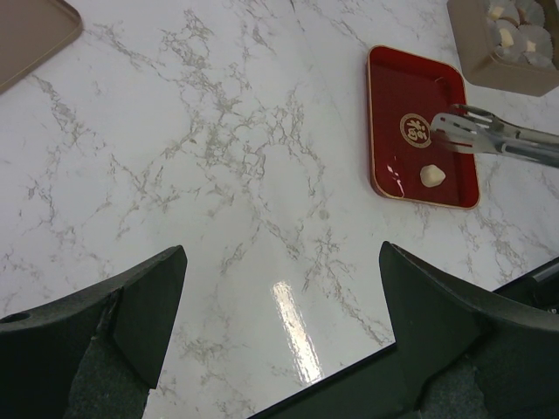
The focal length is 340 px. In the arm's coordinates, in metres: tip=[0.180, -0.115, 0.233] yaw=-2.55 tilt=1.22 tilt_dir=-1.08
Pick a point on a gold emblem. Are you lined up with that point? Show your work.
Gold emblem: at (414, 127)
Where the gripper would land if lowered vertically: (223, 296)
Offset right in the picture ≈ 0.260 m
Offset up in the picture ≈ 0.245 m
Picture right, in the arm's axes = (cos(yaw), sin(yaw)) = (cos(-2.55), sin(-2.55)) = (-0.830, -0.558)
Picture up, in the arm's axes = (-sin(yaw), cos(yaw)) = (0.558, -0.830)
Move = offset right × picture right + offset up × picture up = 0.260 × (-0.830, -0.558) + 0.245 × (0.558, -0.830) = (-0.079, -0.348) m
Target = tip + move = (0.180, -0.115) + (-0.079, -0.348) = (0.101, -0.463) m
Distance to move = √((-0.079)² + (-0.348)²) = 0.357 m
Lined up (within 0.02 m)? 0.357 ≥ 0.02, so no
